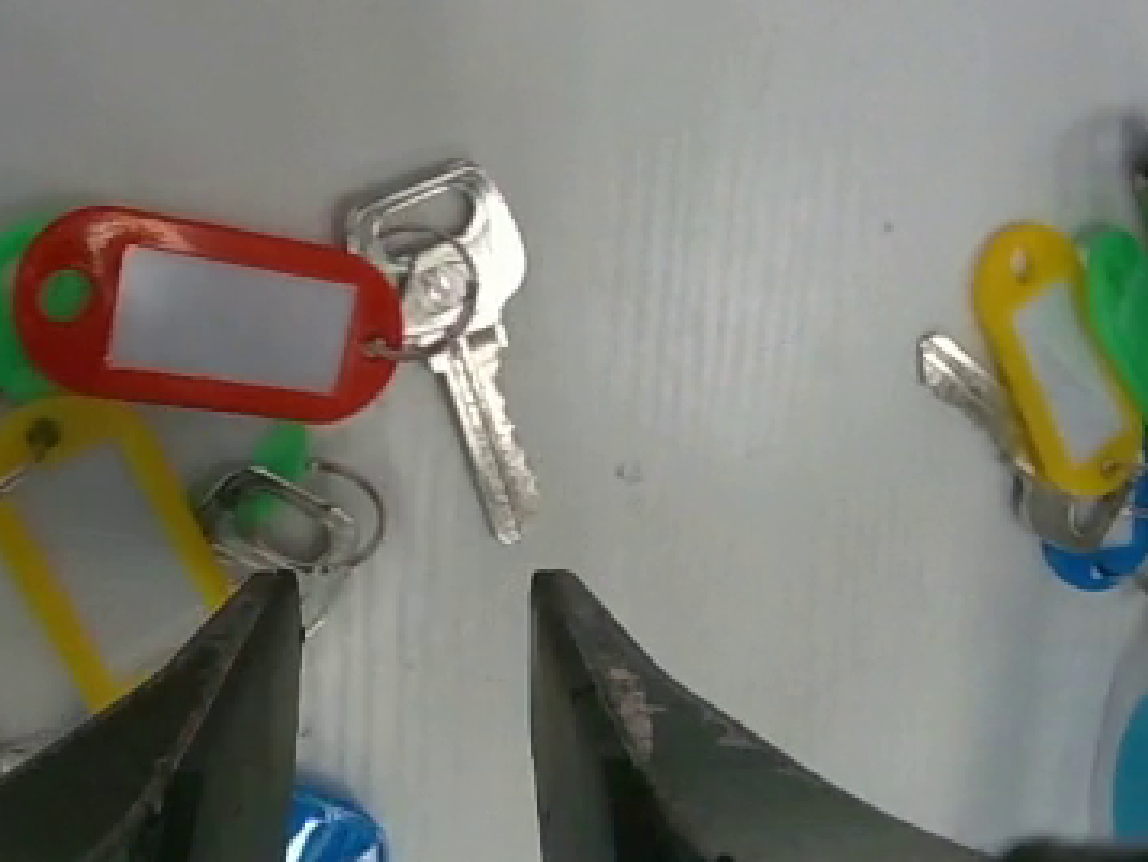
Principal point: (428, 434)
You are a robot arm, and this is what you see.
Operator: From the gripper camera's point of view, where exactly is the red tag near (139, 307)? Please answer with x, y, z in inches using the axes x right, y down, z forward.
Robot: [-1.3, -0.6, 5.7]
